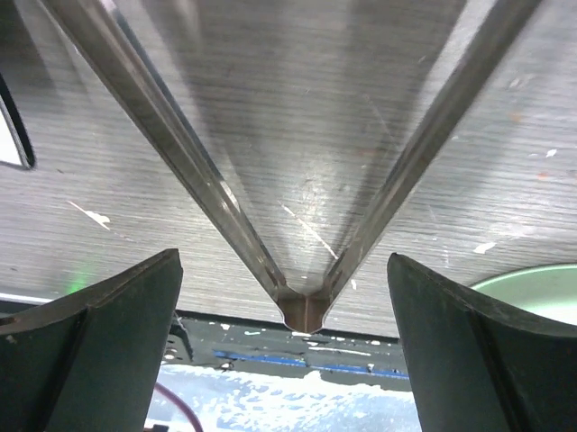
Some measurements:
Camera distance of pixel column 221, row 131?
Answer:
0.130 m
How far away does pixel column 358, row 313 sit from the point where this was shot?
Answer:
0.231 m
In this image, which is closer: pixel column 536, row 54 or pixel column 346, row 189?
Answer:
pixel column 536, row 54
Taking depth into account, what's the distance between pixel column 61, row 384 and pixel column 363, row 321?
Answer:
0.199 m
